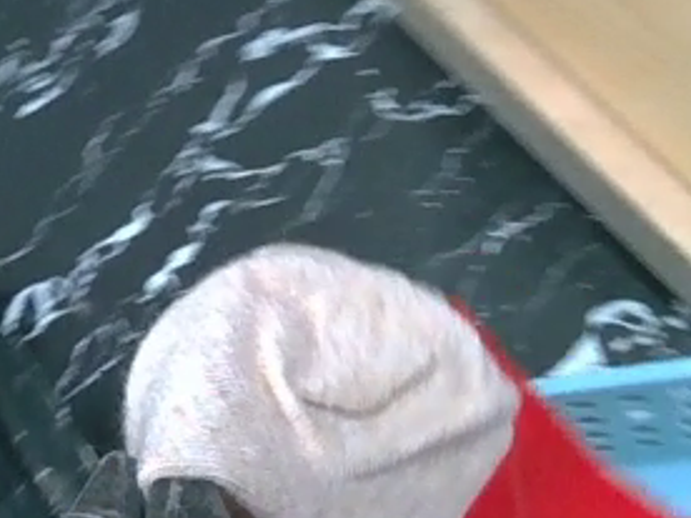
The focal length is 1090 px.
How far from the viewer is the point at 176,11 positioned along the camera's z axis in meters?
0.557

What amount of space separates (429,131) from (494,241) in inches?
2.40

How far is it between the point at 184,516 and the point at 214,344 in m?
0.044

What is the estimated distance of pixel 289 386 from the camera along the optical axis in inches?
5.89

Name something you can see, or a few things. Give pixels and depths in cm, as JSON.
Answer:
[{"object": "held sock", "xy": [349, 414], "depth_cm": 15.5}]

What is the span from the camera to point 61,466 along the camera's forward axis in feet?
1.579

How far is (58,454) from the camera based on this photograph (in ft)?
1.584

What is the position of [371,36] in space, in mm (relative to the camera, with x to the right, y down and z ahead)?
(10, -101, 510)

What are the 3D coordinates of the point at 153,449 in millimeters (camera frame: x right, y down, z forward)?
(-25, 25, 137)

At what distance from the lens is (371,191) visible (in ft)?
1.571

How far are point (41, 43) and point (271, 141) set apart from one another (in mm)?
163

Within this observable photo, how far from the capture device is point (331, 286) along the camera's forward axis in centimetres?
17.0

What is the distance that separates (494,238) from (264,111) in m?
0.131

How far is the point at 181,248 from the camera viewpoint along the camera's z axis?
0.500 m

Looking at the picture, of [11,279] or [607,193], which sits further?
[11,279]

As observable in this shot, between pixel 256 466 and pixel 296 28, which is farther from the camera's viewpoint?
pixel 296 28

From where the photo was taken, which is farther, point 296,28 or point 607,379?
point 296,28

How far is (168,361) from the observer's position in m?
0.152
